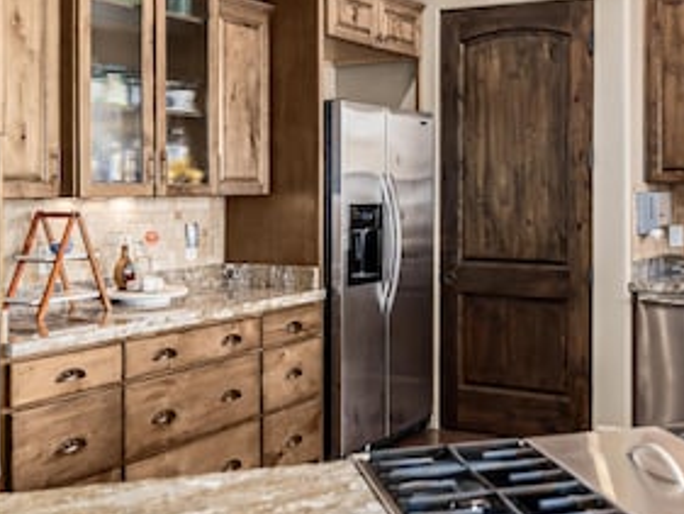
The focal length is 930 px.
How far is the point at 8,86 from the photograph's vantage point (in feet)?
10.9

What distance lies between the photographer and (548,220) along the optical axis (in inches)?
188

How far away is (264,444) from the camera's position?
4028mm

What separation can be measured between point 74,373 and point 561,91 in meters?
2.79

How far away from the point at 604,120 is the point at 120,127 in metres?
2.37

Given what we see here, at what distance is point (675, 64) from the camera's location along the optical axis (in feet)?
14.8

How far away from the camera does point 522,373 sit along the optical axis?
4.90 metres

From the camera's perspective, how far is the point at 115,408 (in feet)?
10.9

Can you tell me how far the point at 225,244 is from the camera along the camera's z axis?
4.72 m

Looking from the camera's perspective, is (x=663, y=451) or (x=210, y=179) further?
(x=210, y=179)

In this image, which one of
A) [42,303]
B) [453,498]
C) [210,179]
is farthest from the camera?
[210,179]

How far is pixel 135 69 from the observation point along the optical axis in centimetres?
378

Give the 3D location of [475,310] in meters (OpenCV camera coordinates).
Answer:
(0.74, 0.29, 5.03)

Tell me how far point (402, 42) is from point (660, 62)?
137cm

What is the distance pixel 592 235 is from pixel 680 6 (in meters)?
1.26

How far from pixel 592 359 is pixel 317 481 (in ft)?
11.2

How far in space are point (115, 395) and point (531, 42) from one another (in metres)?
2.78

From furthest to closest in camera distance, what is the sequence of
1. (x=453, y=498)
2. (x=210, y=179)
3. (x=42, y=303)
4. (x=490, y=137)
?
(x=490, y=137)
(x=210, y=179)
(x=42, y=303)
(x=453, y=498)

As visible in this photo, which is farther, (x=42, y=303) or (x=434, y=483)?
(x=42, y=303)

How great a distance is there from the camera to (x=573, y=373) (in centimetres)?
474

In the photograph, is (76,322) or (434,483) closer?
(434,483)

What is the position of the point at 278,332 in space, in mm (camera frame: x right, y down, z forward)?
(-257, 318, 4095)

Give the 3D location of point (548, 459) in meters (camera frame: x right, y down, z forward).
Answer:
(0.35, 0.34, 1.56)
